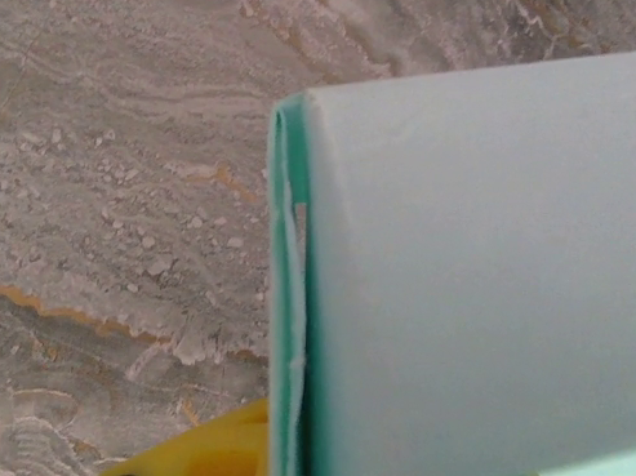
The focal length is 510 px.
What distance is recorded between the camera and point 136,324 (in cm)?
14.0

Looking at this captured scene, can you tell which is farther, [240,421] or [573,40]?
[573,40]

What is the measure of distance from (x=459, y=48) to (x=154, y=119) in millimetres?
107

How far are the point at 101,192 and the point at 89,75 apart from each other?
34 millimetres

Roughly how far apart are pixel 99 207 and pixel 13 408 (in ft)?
0.188

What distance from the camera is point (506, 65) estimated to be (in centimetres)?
18.0

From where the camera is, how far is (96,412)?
0.444 ft

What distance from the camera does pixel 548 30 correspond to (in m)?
0.188

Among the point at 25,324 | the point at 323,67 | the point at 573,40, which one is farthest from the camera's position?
the point at 573,40

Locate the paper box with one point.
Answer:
[494,287]

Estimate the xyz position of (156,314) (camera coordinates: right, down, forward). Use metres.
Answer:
(-0.046, 0.021, 0.142)

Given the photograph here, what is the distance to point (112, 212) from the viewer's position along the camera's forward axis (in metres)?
0.140

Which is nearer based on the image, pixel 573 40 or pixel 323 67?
pixel 323 67

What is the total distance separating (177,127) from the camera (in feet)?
0.483

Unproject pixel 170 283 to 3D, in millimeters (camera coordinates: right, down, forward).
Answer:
(-42, 13, 144)

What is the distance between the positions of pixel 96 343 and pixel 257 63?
0.310ft

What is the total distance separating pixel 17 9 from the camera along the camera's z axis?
13.7 cm

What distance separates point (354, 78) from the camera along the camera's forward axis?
16.4 centimetres
